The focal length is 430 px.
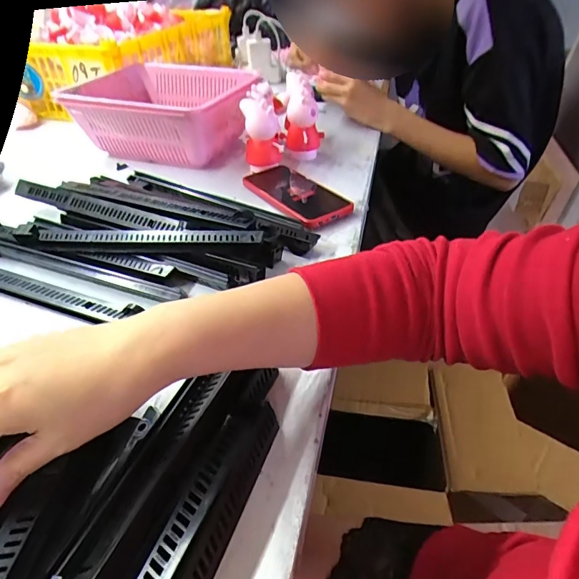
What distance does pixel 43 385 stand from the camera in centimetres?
22.8

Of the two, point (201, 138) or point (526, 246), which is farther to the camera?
point (201, 138)

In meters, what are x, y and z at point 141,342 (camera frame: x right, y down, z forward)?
(-0.084, 0.030, 0.248)

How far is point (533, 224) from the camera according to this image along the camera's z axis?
1331 millimetres

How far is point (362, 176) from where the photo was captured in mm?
647

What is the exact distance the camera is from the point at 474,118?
73.0cm

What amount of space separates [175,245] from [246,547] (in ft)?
0.953

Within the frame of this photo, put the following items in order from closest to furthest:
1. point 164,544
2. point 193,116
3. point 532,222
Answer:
point 164,544, point 193,116, point 532,222

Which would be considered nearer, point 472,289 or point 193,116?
point 472,289

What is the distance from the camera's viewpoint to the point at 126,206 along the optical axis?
1.651ft

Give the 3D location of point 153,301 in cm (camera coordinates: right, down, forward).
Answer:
(-13.1, 1.1, 41.8)

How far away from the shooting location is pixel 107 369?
23.7cm

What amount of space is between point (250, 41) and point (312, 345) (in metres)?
0.828

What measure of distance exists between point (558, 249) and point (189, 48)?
85.8 cm

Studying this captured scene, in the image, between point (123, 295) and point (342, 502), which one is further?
point (342, 502)

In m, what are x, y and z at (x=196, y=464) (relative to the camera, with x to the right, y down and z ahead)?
(-0.058, 0.110, 0.273)

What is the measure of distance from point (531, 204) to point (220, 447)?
1256mm

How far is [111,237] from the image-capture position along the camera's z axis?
0.468 meters

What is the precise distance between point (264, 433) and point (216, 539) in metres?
0.073

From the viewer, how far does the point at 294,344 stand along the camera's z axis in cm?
29.2

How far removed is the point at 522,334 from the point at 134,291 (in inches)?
13.36

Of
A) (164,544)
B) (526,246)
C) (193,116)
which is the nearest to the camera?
(164,544)

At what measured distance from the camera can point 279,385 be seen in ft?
1.165
